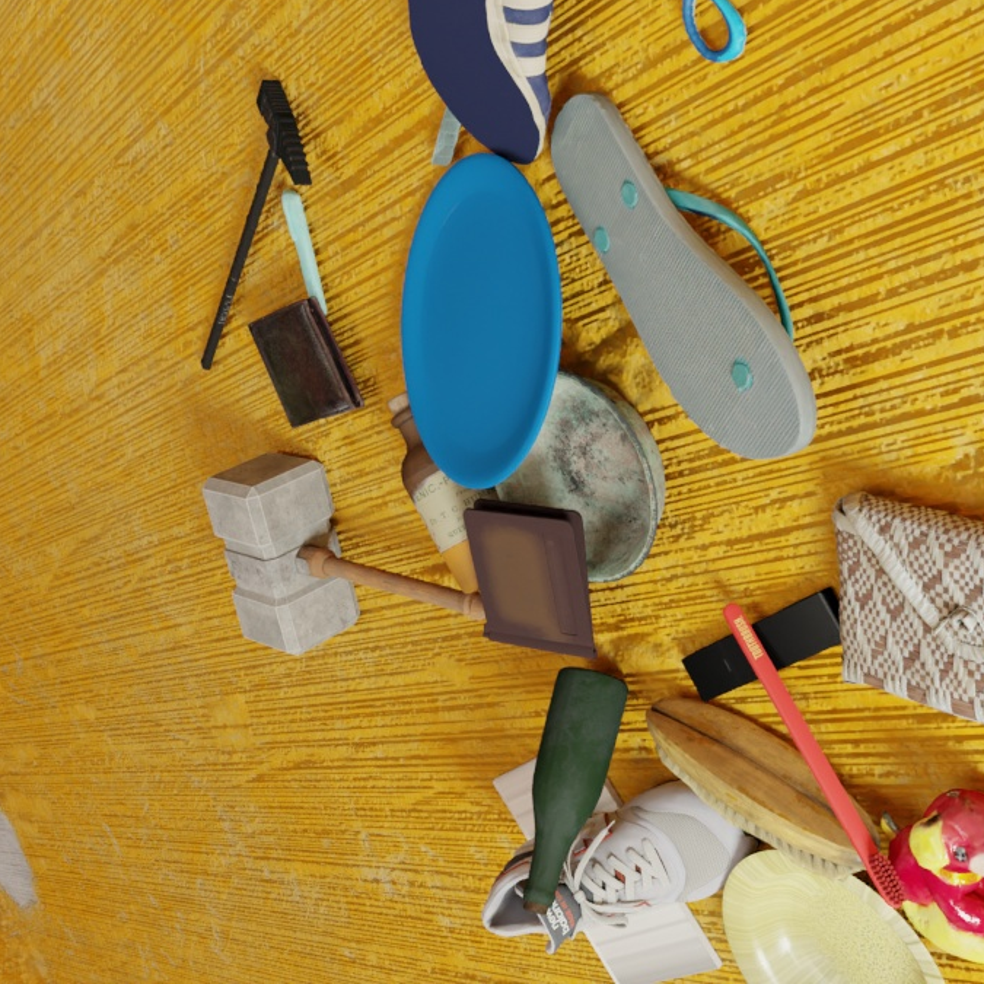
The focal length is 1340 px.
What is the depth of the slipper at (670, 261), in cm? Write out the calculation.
Opposite edges: (563, 103), (795, 453)
Actual span across the view ≈ 25.1 cm
Span in pixels = √((795 − 563)² + (453 − 103)²) = 420 px
Depth = focal length × actual span ÷ span in pixels = 1340 × 25.1 ÷ 420 = 80.1 cm
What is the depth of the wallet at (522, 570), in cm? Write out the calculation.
Opposite edges: (530, 505), (530, 648)
Actual span across the view ≈ 10.1 cm
Span in pixels = 648 − 505 = 143 px
Depth = focal length × actual span ÷ span in pixels = 1340 × 10.1 ÷ 143 = 94.6 cm
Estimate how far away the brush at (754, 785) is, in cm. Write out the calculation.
Opposite edges: (650, 707), (863, 867)
Actual span across the view ≈ 18.0 cm
Span in pixels = √((863 − 650)² + (867 − 707)²) = 266 px
Depth = focal length × actual span ÷ span in pixels = 1340 × 18.0 ÷ 266 = 90.7 cm
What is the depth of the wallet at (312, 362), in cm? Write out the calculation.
Opposite edges: (280, 308), (328, 417)
Actual span across the view ≈ 9.9 cm
Span in pixels = √((328 − 280)² + (417 − 308)²) = 119 px
Depth = focal length × actual span ÷ span in pixels = 1340 × 9.9 ÷ 119 = 111.5 cm
